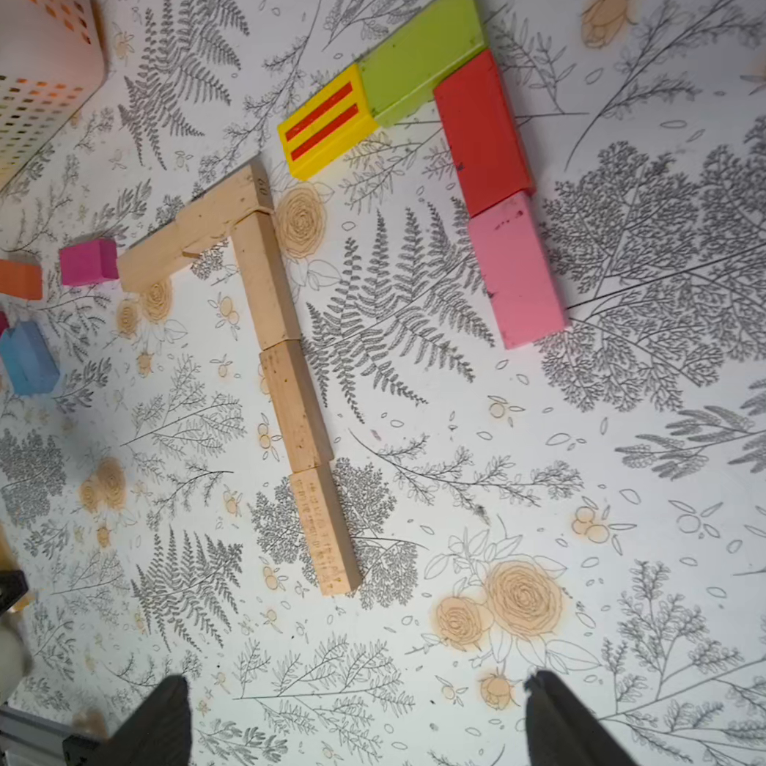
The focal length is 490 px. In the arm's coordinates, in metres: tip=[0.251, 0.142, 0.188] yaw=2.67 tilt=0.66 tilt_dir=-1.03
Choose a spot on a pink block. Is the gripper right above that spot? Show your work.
Pink block: at (504, 235)
Spot straight below the gripper: (556, 488)
Error right in the picture ≈ -0.025 m
Error up in the picture ≈ 0.112 m
Picture right, in the arm's axes = (cos(yaw), sin(yaw)) = (cos(2.67), sin(2.67)) = (-0.891, 0.454)
Picture up, in the arm's axes = (-sin(yaw), cos(yaw)) = (-0.454, -0.891)
Move = error right * picture right + error up * picture up = -0.025 * (-0.891, 0.454) + 0.112 * (-0.454, -0.891) = (-0.029, -0.111) m
Goal = tip + move = (0.251, 0.142) + (-0.029, -0.111) = (0.222, 0.031) m
Distance to move = sqrt((-0.029)^2 + (-0.111)^2) = 0.115 m
Lined up (within 0.02 m)? 0.115 >= 0.02, so no
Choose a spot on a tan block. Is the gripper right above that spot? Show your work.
Tan block: at (314, 488)
Spot straight below the gripper: (556, 488)
Error right in the picture ≈ -0.137 m
Error up in the picture ≈ -0.016 m
Picture right, in the arm's axes = (cos(yaw), sin(yaw)) = (cos(2.67), sin(2.67)) = (-0.891, 0.454)
Picture up, in the arm's axes = (-sin(yaw), cos(yaw)) = (-0.454, -0.891)
Move = error right * picture right + error up * picture up = -0.137 * (-0.891, 0.454) + (-0.016) * (-0.454, -0.891) = (0.129, -0.048) m
Goal = tip + move = (0.251, 0.142) + (0.129, -0.048) = (0.380, 0.094) m
Distance to move = sqrt(0.129^2 + (-0.048)^2) = 0.138 m
Lined up (within 0.02 m)? 0.138 >= 0.02, so no
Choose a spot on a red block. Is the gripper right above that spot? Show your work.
Red block: at (470, 97)
Spot straight below the gripper: (556, 488)
Error right in the picture ≈ -0.042 m
Error up in the picture ≈ 0.171 m
Picture right, in the arm's axes = (cos(yaw), sin(yaw)) = (cos(2.67), sin(2.67)) = (-0.891, 0.454)
Picture up, in the arm's axes = (-sin(yaw), cos(yaw)) = (-0.454, -0.891)
Move = error right * picture right + error up * picture up = -0.042 * (-0.891, 0.454) + 0.171 * (-0.454, -0.891) = (-0.040, -0.171) m
Goal = tip + move = (0.251, 0.142) + (-0.040, -0.171) = (0.211, -0.029) m
Distance to move = sqrt((-0.040)^2 + (-0.171)^2) = 0.176 m
Lined up (within 0.02 m)? 0.176 >= 0.02, so no
